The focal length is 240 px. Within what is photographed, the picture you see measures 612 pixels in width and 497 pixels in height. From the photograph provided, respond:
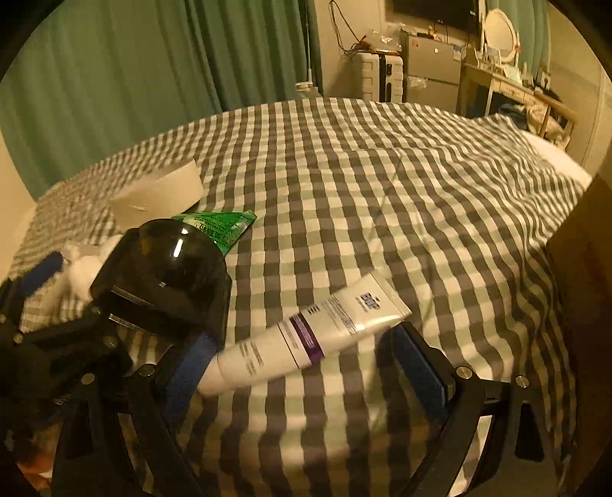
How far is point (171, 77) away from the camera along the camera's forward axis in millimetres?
1025

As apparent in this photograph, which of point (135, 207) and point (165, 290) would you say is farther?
point (135, 207)

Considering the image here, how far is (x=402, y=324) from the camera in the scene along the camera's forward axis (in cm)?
9.9

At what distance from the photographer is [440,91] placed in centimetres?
107.2

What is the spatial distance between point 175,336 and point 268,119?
276 millimetres

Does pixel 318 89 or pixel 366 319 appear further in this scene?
pixel 318 89

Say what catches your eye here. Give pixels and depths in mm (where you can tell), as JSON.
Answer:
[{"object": "cardboard box wall", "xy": [589, 306]}, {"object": "white cream tube", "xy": [306, 333], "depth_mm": 109}, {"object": "green sachet", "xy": [218, 225], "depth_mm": 141}]

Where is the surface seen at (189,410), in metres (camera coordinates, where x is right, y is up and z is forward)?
(-0.062, -0.083, 0.096)

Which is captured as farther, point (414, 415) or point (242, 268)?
point (242, 268)

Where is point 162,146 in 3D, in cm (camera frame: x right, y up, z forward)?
(-21.2, 16.3, 27.7)

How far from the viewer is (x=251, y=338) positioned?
0.109m

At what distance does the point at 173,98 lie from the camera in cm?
110.4

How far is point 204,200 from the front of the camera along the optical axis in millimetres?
192

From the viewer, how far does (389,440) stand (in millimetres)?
76

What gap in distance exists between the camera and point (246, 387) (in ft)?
0.340

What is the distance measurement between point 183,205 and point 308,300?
107mm

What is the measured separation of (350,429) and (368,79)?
5.100ft

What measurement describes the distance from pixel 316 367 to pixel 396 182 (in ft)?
0.497
